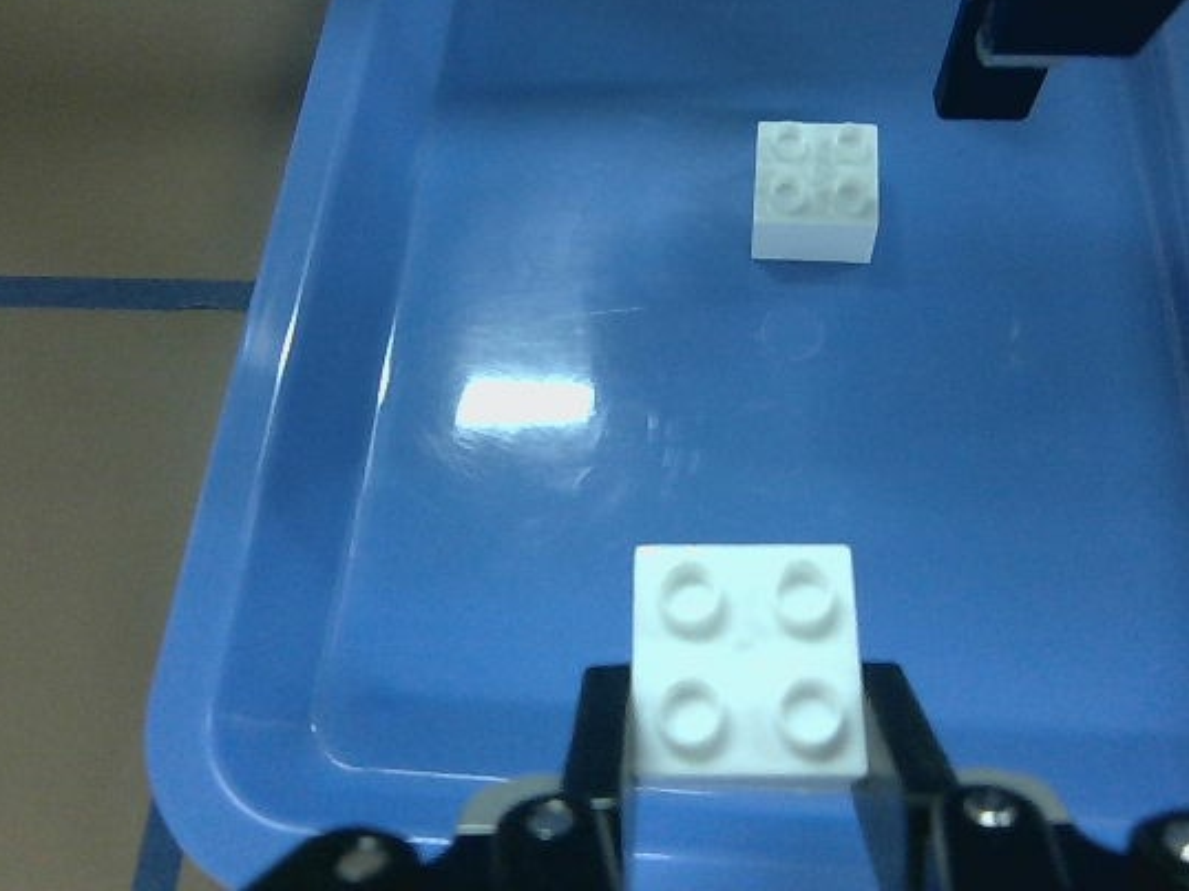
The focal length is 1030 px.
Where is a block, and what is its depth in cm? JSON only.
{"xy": [745, 671], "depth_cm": 14.4}
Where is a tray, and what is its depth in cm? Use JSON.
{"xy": [1075, 425], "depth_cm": 25.5}
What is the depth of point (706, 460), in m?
0.257
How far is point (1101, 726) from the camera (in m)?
0.226
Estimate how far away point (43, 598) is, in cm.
25.4
